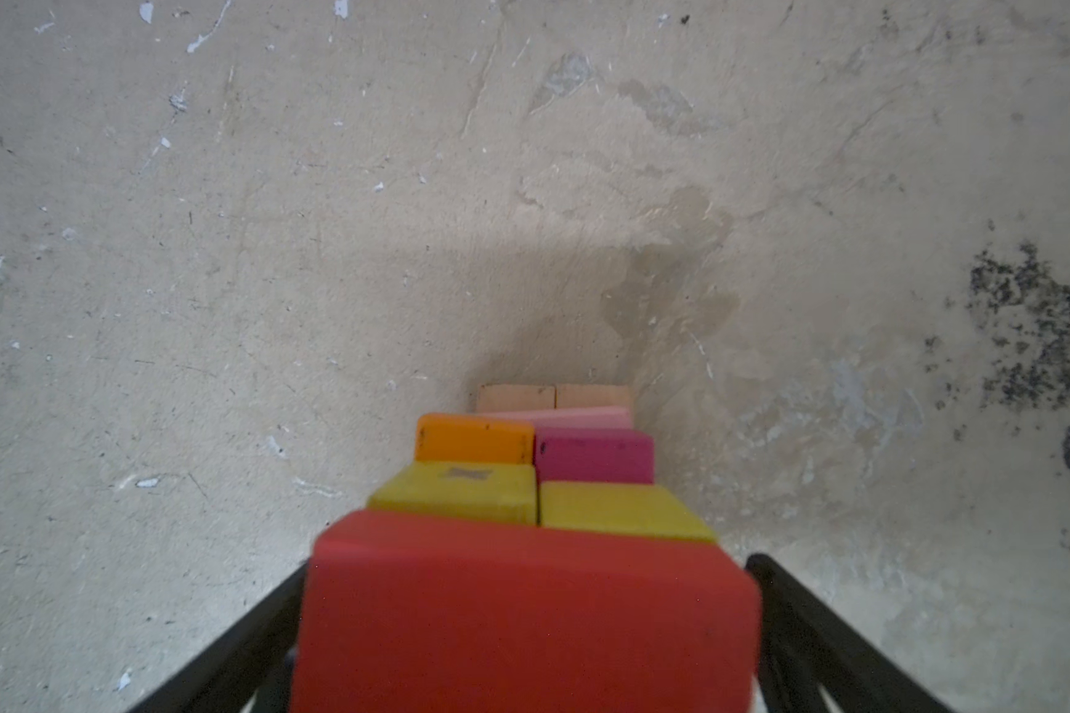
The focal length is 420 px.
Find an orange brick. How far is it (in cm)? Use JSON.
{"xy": [464, 438], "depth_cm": 10.1}
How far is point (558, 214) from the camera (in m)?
0.150
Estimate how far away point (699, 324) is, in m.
0.148
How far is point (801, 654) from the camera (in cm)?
7.2
